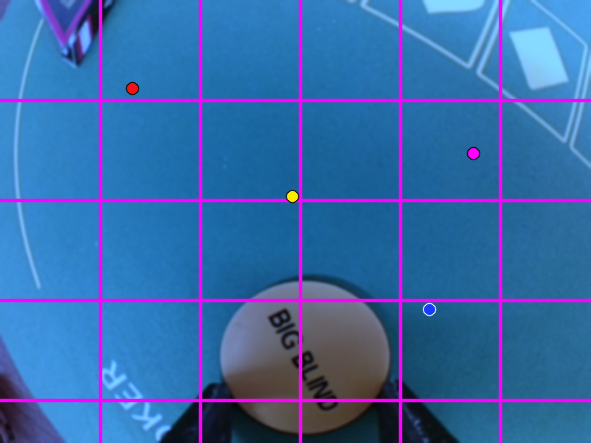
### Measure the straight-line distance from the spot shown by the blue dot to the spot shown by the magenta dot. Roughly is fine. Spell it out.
fifty millimetres

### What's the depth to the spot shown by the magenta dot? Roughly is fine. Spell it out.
ninety-four millimetres

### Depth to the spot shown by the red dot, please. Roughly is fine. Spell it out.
ninety-nine millimetres

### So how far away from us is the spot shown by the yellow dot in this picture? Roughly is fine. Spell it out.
ninety-six millimetres

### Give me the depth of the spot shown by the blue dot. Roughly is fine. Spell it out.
ninety-four millimetres

